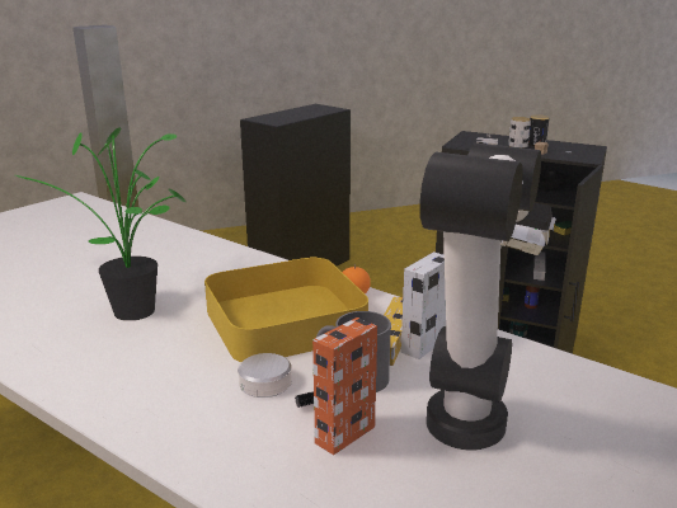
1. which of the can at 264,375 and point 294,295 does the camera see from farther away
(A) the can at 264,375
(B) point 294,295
B
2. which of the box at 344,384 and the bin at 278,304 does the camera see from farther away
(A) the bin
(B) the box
A
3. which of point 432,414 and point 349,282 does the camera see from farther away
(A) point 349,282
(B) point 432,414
A
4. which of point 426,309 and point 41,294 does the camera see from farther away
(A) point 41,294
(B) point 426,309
A
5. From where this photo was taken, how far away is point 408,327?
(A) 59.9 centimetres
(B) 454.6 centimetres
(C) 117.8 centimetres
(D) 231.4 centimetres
C
